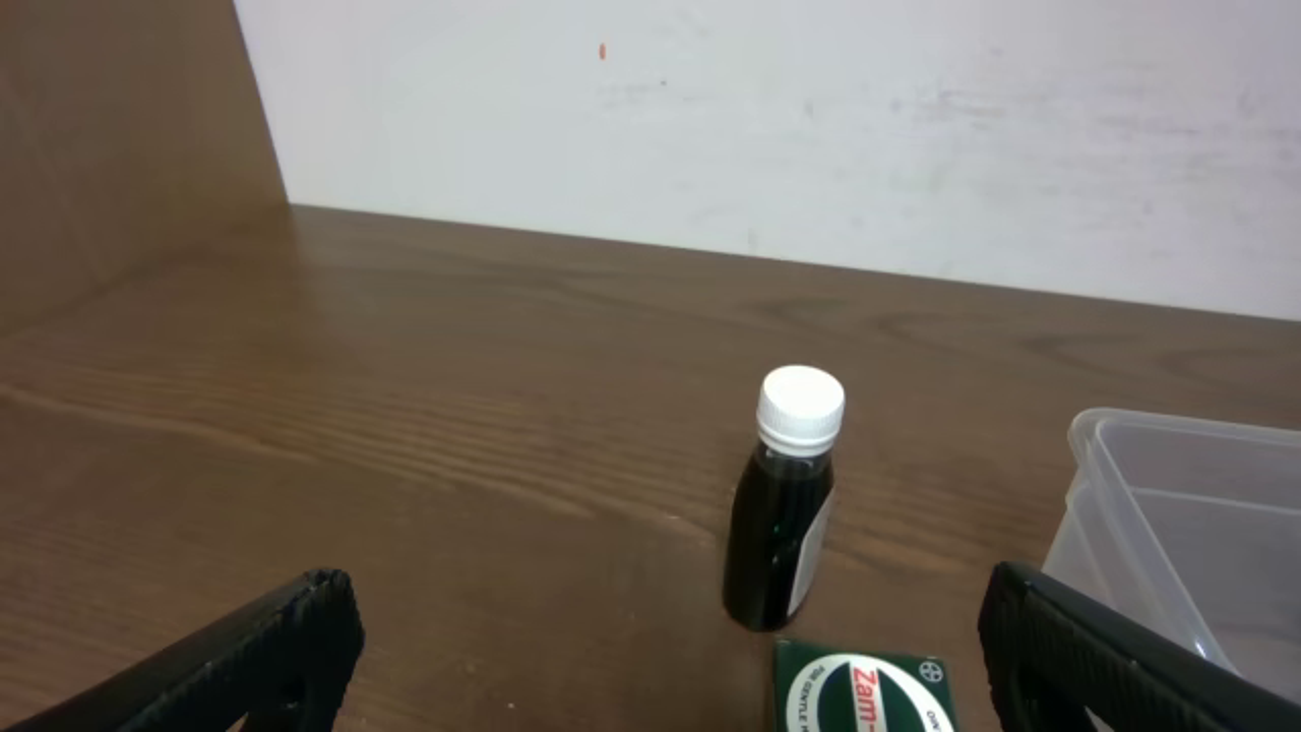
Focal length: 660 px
Operator: What's the actual width across the white cap?
Robot: ~1.1 in
Operator: What's the minimum gripper opening that fits around the dark bottle?
Robot: ~1.3 in
Operator: Depth estimate for the dark bottle, please.
Robot: ~9.4 in
Operator: The green Zam-Buk box — depth?
Robot: ~8.9 in
